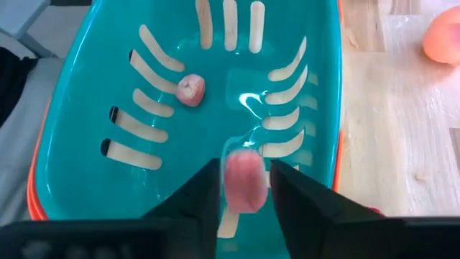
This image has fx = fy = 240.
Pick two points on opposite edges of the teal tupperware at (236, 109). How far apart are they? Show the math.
Actual span: about 15.9 cm
Opposite edges: (49, 109), (339, 109)
Span in pixels = 339 - 49 = 290 px
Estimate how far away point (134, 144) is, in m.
0.21
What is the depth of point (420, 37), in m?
0.24
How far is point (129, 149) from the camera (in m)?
0.20
